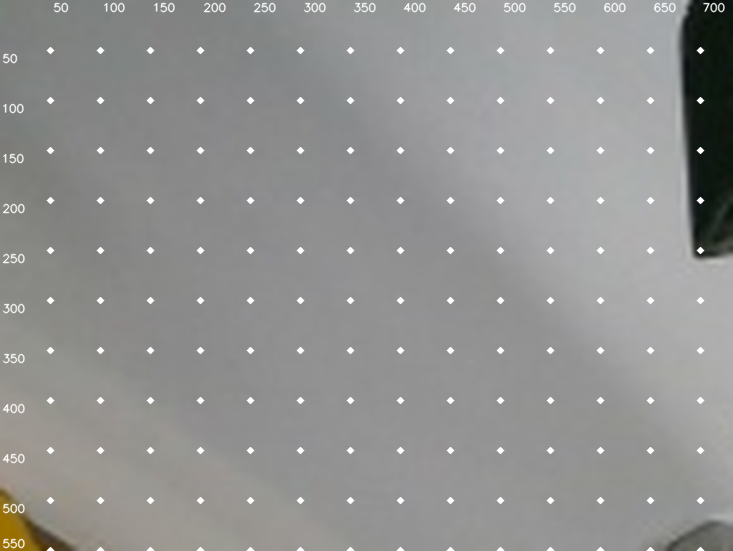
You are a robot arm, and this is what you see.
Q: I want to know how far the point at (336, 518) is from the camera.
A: About 25.5cm
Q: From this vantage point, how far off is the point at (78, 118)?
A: About 18.6cm
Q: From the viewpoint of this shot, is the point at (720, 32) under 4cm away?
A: No
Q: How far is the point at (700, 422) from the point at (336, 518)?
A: About 8.6cm
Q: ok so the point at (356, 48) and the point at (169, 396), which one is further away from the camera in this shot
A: The point at (169, 396)
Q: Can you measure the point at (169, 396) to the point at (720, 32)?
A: About 16.3cm
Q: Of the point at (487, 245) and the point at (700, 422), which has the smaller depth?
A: The point at (487, 245)
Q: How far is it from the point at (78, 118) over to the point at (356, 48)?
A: About 4.8cm
